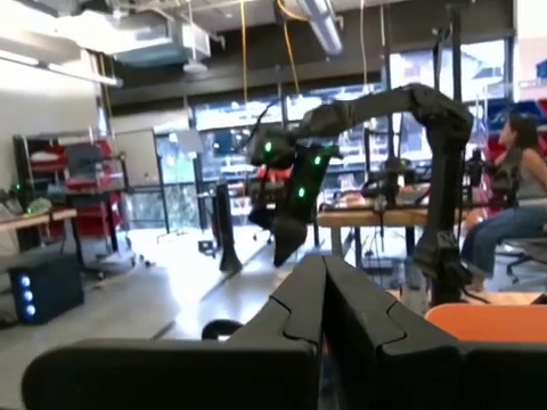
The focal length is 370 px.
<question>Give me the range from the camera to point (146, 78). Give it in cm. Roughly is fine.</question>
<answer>525</answer>
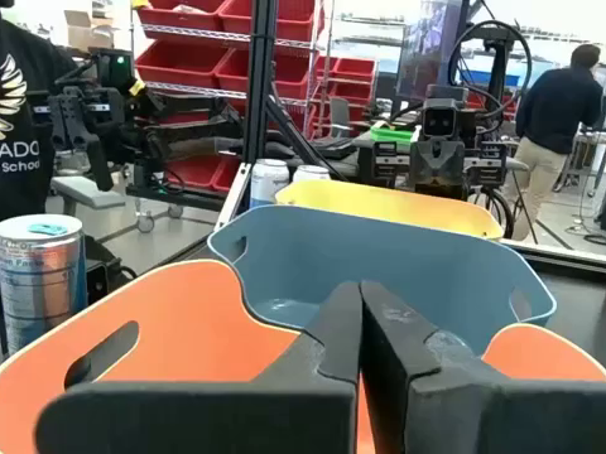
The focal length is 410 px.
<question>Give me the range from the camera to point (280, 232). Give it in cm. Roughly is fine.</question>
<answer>44</answer>
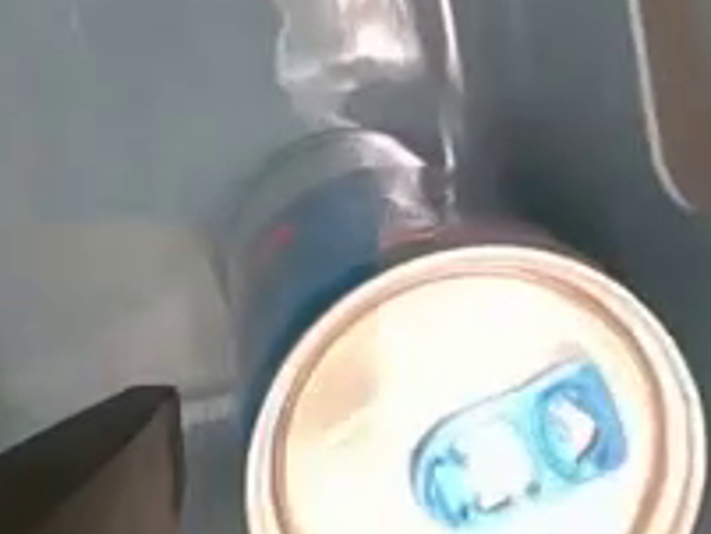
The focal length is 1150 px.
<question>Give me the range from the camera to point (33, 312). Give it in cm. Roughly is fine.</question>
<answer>26</answer>
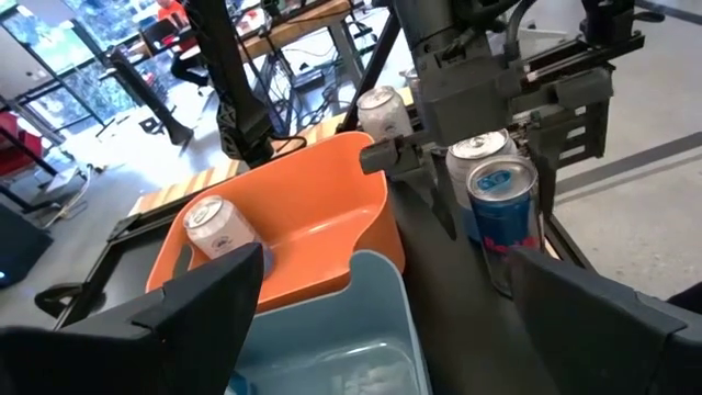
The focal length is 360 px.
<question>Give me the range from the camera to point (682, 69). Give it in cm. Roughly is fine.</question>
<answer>169</answer>
